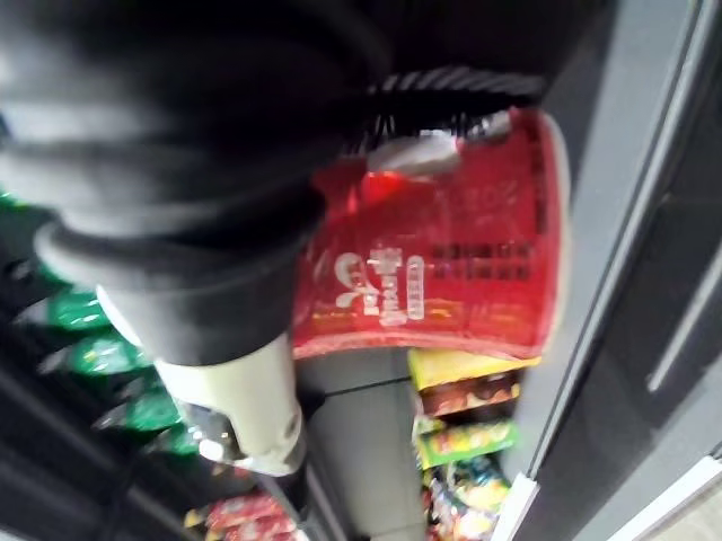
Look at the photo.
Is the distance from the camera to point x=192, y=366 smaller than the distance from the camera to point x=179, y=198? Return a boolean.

false

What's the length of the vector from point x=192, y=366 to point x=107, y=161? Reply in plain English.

roughly 58 mm

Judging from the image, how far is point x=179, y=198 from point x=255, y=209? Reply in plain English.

About 16 mm apart.

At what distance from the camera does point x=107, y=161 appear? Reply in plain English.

About 64 mm.

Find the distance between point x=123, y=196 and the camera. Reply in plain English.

It's 68 mm away.

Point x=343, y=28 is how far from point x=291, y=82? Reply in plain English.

Around 22 mm.

